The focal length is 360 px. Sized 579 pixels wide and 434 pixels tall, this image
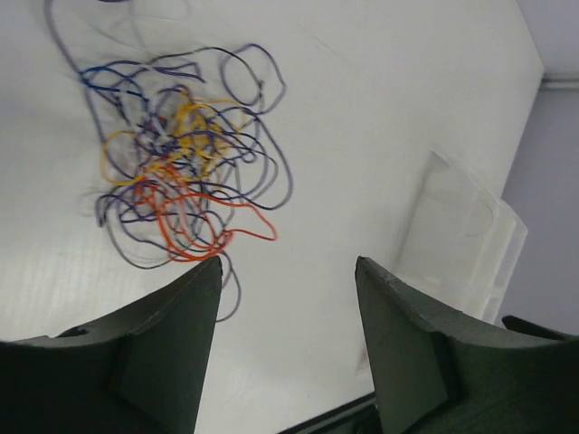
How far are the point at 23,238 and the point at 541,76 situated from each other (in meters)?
0.948

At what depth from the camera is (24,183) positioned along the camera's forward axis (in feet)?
0.655

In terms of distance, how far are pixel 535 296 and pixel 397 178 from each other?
55.0 centimetres

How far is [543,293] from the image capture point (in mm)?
770

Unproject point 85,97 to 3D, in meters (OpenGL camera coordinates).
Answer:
(-0.122, 0.074, -0.208)

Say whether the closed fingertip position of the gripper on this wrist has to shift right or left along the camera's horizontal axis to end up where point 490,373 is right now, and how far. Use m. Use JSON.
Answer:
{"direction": "right", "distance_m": 0.029}

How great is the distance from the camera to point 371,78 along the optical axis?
0.379 meters

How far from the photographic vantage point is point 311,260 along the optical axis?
0.397 m

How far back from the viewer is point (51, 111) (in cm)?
19.9

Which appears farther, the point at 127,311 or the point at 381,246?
the point at 381,246

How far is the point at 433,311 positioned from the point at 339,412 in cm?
54.0

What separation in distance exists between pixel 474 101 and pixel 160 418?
63.4cm

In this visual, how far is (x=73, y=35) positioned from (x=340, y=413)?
571mm

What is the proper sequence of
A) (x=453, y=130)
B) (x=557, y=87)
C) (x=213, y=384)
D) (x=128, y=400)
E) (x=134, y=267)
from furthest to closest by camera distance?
(x=557, y=87) → (x=453, y=130) → (x=213, y=384) → (x=134, y=267) → (x=128, y=400)

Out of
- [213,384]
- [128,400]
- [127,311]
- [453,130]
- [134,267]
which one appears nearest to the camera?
[128,400]

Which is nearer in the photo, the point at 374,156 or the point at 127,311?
the point at 127,311

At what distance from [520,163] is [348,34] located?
68.3 cm

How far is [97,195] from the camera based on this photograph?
0.227 meters

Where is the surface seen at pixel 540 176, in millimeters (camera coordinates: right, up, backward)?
(562, 104, -794)

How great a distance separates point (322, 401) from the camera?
0.505 meters

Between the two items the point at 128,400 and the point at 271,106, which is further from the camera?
the point at 271,106

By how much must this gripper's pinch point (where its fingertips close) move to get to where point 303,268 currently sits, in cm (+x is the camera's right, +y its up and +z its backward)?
(1.4, -3.3, -24.2)

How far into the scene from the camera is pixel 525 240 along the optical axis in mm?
730

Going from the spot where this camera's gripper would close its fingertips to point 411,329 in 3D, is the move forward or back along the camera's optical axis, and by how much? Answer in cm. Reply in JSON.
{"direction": "back", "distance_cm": 7.0}

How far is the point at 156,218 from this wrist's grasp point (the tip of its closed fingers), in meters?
0.146

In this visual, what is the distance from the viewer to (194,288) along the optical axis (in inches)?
4.20

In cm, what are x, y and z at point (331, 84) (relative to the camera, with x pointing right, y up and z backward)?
(3.8, 13.3, -34.2)
